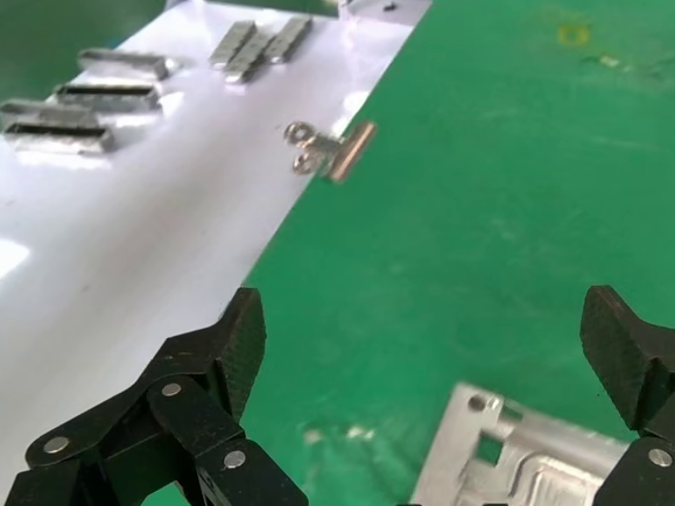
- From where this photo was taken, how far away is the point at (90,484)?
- It's about 9.6 centimetres away.
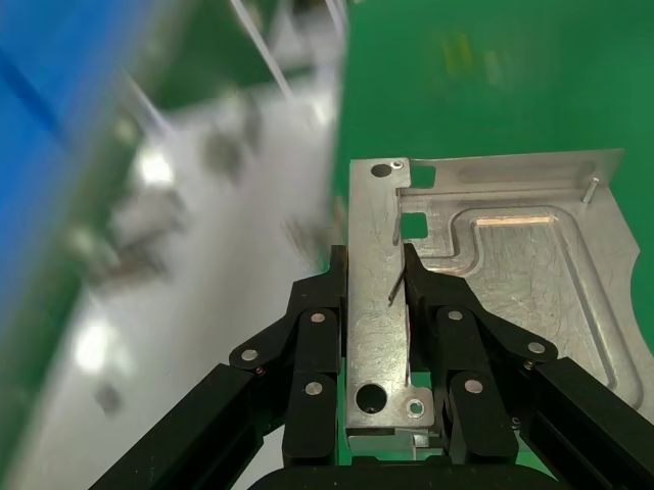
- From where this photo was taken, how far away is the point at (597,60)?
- It's about 41.4 centimetres away.
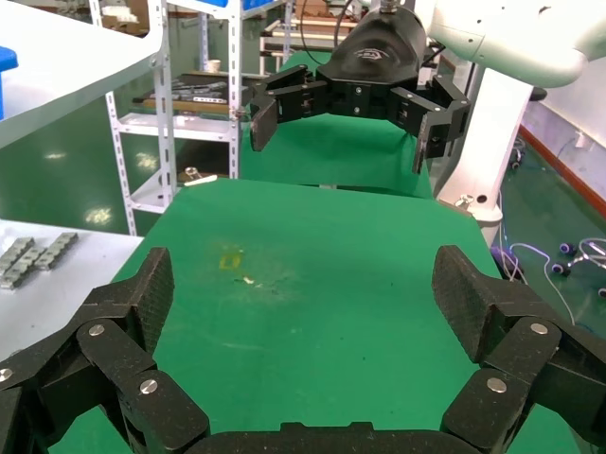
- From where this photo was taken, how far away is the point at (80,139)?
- It's about 269.8 centimetres away.
